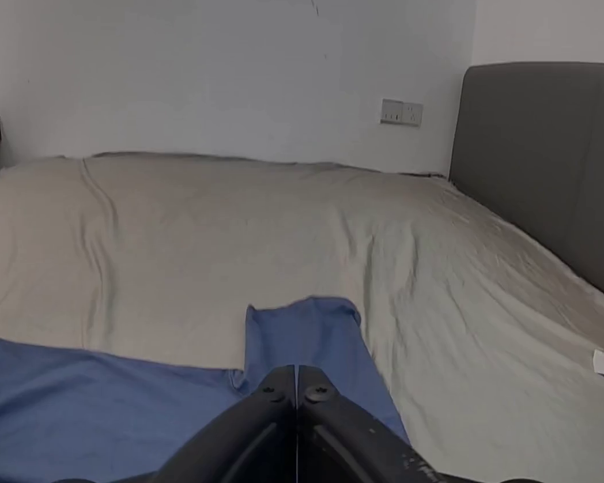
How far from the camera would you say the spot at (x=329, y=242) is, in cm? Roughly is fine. 68
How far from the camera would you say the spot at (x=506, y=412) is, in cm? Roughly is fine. 30
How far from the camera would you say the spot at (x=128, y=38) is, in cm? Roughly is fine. 107
